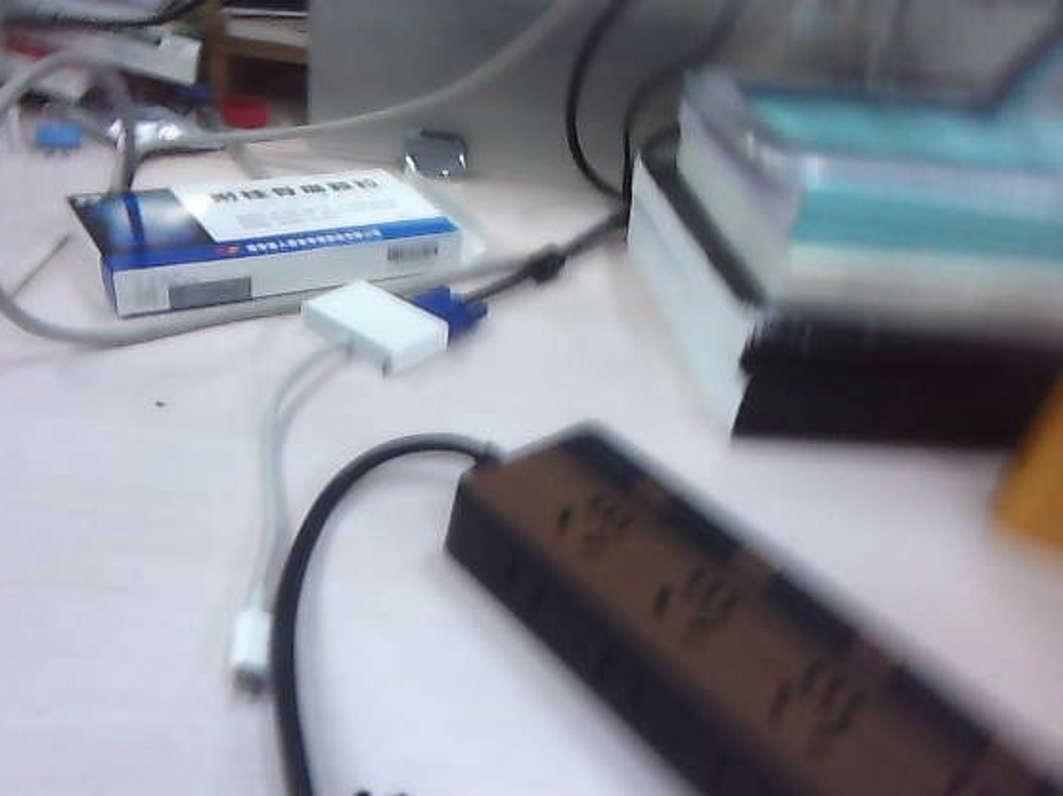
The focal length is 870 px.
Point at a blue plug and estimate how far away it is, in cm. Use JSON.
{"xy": [452, 309], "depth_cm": 43.1}
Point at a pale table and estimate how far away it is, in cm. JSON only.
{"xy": [50, 576], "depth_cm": 28.2}
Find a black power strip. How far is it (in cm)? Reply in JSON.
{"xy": [757, 670], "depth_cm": 24.9}
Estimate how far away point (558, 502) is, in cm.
29.6
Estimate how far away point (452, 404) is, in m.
0.39
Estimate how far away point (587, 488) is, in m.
0.30
